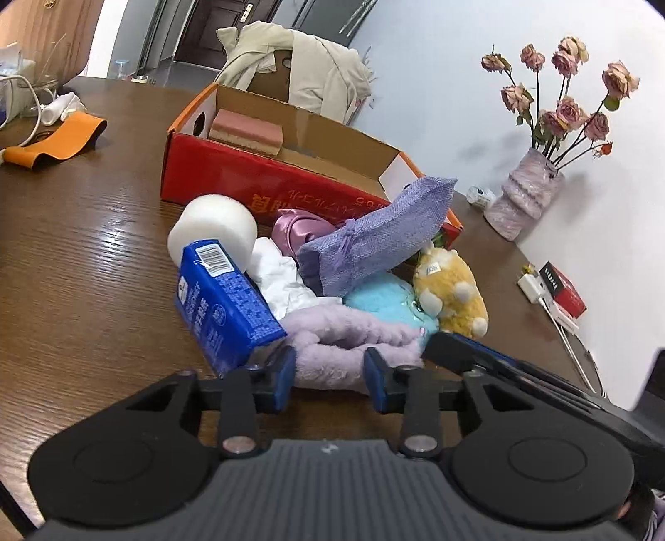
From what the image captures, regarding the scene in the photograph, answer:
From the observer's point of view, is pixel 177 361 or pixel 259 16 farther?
pixel 259 16

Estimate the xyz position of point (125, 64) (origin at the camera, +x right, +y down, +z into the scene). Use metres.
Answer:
(-1.834, -1.897, 1.799)

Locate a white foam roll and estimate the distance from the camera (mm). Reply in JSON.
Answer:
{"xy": [214, 226], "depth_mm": 184}

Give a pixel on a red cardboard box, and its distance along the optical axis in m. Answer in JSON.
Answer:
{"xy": [265, 174], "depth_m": 0.256}

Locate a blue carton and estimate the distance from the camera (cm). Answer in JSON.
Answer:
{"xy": [225, 304], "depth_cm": 15.0}

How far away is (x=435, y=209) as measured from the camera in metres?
0.24

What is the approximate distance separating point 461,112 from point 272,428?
1247 millimetres

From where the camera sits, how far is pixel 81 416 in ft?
0.37

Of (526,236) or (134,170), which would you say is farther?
(526,236)

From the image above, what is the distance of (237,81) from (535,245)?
104.7 cm

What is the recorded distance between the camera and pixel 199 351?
0.18 meters

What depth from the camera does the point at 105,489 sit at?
34mm

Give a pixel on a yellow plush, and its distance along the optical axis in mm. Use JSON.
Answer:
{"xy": [450, 287], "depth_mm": 239}

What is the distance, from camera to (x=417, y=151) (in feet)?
4.08

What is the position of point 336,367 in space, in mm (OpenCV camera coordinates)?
(2, 47, 160)

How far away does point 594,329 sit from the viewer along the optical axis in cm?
51.1

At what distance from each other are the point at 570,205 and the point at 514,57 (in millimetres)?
627

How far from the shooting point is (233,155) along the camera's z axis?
23.6 centimetres

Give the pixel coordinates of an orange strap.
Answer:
[58, 142]

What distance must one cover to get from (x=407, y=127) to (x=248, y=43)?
2.732 ft

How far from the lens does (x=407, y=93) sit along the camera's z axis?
137.5 centimetres

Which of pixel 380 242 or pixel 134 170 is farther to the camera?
pixel 134 170

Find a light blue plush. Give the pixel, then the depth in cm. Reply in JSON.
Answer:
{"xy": [382, 298], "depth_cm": 24.5}
